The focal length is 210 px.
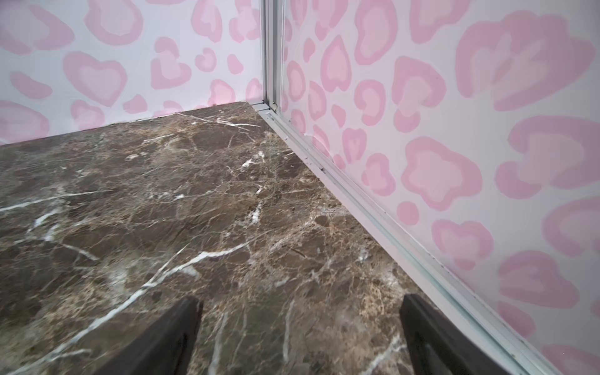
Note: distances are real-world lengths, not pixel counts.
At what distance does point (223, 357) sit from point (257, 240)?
0.096 m

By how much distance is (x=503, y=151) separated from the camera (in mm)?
201

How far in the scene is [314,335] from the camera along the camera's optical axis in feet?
0.562

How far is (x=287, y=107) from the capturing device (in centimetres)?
48.9

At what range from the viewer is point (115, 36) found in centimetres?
31.5

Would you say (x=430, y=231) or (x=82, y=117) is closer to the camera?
(x=430, y=231)

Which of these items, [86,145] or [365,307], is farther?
[86,145]

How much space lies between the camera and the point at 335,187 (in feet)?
0.955

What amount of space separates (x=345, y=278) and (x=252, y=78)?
1.393ft

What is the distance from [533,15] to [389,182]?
20.0 centimetres

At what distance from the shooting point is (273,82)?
475 millimetres

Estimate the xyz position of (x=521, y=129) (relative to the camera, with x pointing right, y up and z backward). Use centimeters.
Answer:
(20.0, 4.9, -18.7)

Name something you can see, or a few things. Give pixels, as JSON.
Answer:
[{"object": "aluminium rail", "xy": [373, 207]}]

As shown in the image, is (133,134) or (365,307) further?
(133,134)

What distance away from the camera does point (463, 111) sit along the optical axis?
0.219m

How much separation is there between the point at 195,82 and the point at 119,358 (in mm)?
444

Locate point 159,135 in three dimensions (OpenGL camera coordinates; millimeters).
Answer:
(-219, 78, -335)

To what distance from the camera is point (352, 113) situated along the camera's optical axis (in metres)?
0.338
